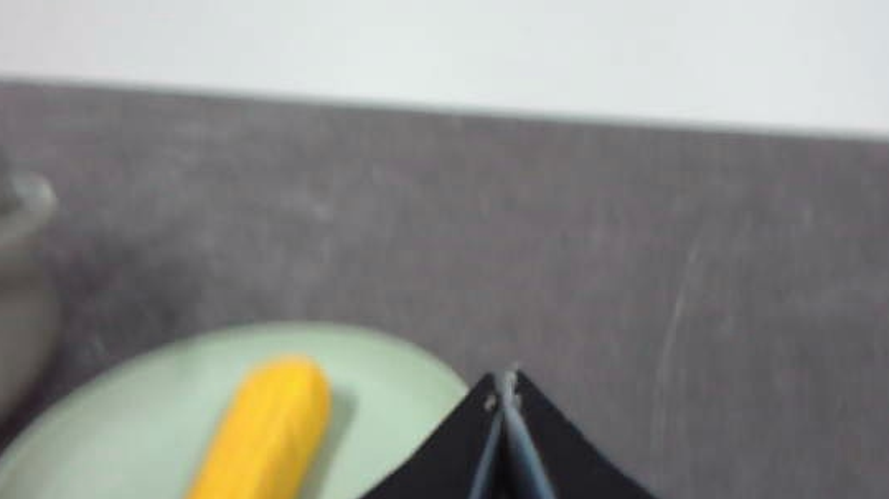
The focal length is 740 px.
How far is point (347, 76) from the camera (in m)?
0.809
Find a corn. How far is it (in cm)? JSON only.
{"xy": [261, 443], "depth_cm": 30.0}
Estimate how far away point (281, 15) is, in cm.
78.4
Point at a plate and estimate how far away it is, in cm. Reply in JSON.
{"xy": [111, 465], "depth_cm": 33.3}
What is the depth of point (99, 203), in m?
0.581
